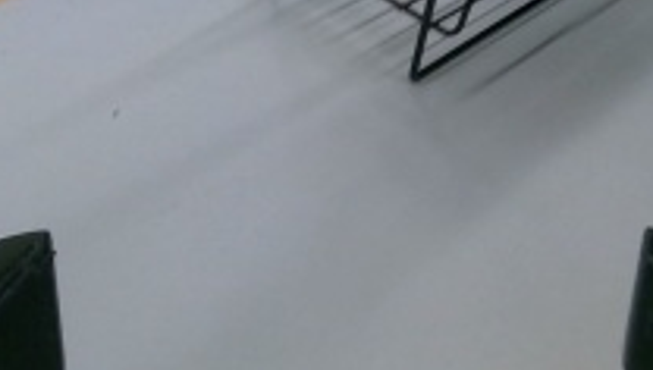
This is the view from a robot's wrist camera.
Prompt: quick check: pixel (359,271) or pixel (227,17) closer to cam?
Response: pixel (359,271)

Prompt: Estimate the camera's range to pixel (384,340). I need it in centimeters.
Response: 24.6

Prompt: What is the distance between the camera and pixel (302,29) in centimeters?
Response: 37.1

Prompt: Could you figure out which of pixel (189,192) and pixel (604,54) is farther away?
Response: pixel (604,54)

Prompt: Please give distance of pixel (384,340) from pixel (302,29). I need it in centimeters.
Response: 19.0

